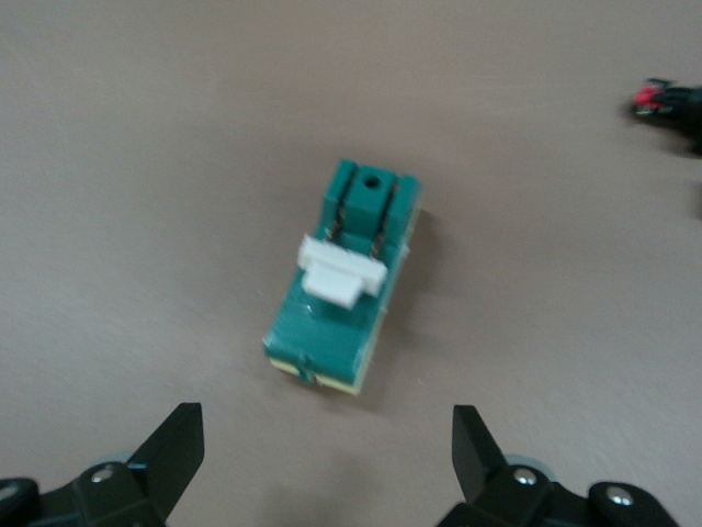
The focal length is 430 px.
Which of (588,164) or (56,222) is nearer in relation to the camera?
(56,222)

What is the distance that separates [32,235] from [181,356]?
0.127 m

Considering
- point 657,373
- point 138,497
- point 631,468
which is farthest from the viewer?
point 657,373

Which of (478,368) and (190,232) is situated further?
(190,232)

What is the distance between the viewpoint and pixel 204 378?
0.679ft

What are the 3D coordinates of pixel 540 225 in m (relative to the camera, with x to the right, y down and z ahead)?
(0.112, -0.026, 0.256)

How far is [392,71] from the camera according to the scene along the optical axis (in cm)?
33.1

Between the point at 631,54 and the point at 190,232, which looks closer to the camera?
the point at 190,232

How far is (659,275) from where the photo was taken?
9.41 inches

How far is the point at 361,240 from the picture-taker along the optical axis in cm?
20.8

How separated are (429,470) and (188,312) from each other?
0.143 metres

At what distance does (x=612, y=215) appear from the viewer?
0.855ft

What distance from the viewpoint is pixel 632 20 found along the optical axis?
37.0 cm

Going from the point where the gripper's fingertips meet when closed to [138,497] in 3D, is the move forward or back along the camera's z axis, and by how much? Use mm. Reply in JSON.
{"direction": "back", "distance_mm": 69}

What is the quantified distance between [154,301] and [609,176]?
0.290 m

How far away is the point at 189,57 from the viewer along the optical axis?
339mm

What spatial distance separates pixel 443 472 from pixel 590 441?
7.0cm

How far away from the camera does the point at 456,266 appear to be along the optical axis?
0.790 feet

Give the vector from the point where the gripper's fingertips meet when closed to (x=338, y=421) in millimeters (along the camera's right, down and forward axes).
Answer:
(3, 9, 33)

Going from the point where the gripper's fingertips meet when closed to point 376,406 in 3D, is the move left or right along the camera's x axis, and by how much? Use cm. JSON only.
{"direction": "right", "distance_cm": 2.1}

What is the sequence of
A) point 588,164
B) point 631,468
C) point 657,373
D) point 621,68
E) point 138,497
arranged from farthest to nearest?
point 621,68 > point 588,164 > point 657,373 > point 631,468 > point 138,497

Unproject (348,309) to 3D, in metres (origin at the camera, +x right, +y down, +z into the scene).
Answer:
(-0.003, 0.018, 0.193)

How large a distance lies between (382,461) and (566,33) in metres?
0.374

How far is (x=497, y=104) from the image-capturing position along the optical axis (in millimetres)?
312

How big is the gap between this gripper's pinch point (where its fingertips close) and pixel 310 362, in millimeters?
30

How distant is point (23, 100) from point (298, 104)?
0.203 m

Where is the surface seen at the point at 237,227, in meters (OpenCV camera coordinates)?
(-0.070, -0.024, 0.253)
